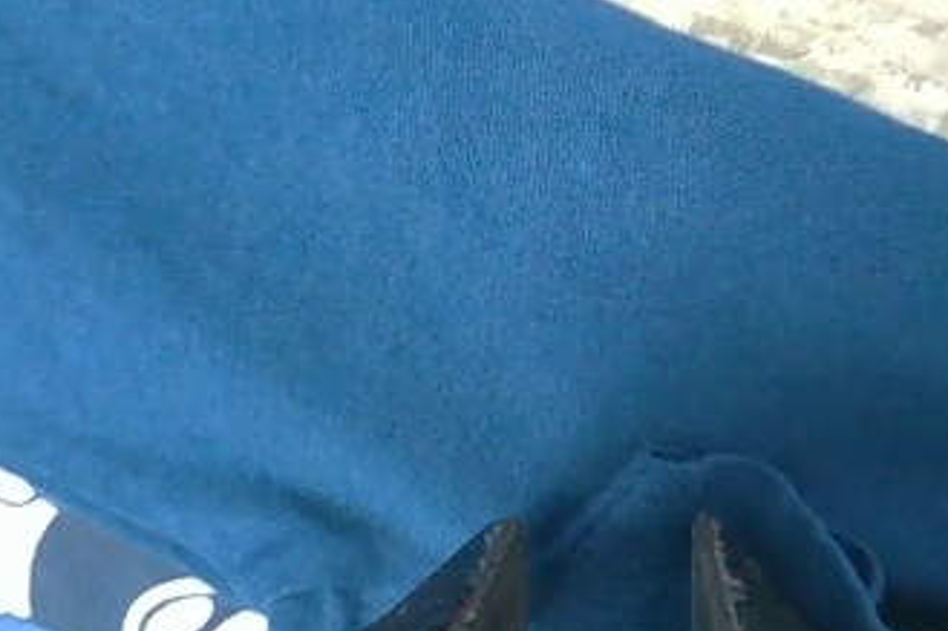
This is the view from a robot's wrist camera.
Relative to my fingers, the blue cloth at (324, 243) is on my left.
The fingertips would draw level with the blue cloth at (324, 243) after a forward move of 2.5 centimetres.
